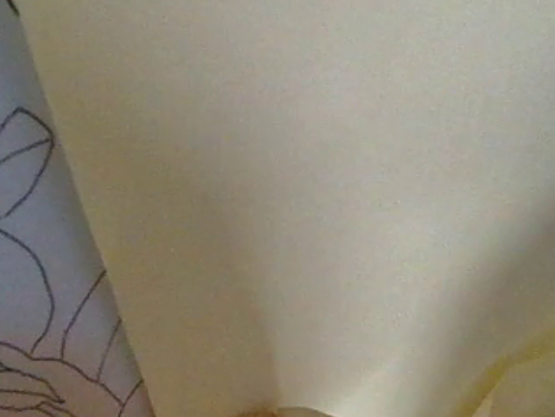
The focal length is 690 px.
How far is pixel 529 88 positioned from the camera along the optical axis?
10.6 cm

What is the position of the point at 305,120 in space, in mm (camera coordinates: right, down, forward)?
(3, -10, 81)

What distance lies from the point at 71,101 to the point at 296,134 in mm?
28

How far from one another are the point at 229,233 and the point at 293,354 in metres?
0.022

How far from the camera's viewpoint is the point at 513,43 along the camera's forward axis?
10.0 cm

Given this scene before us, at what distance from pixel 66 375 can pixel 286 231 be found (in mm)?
30

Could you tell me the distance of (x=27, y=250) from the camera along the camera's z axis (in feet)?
0.217

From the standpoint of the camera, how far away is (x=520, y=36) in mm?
101

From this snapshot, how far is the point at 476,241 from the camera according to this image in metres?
0.109

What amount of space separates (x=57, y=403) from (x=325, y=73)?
48 millimetres

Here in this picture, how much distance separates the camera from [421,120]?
0.306 feet

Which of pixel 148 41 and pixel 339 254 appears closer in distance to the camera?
pixel 148 41

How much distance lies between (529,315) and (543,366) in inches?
0.55

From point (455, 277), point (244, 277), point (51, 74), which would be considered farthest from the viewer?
point (455, 277)

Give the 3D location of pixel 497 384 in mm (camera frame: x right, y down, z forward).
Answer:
(40, 32, 126)

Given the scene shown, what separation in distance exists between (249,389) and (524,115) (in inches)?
2.34

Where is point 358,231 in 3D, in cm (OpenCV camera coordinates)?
(1.1, 0.3, 9.2)

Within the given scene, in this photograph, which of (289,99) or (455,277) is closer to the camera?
(289,99)

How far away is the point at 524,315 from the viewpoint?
12.5 centimetres

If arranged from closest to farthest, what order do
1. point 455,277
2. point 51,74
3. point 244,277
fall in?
point 51,74
point 244,277
point 455,277

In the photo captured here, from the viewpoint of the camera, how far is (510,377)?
0.128 meters

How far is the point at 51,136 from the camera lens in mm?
64

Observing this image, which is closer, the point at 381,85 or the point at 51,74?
the point at 51,74
